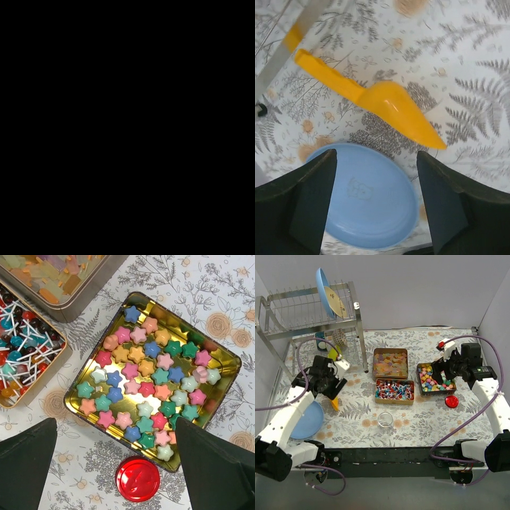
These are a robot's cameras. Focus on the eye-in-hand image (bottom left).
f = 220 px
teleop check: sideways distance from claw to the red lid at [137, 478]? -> right by 2.9 cm
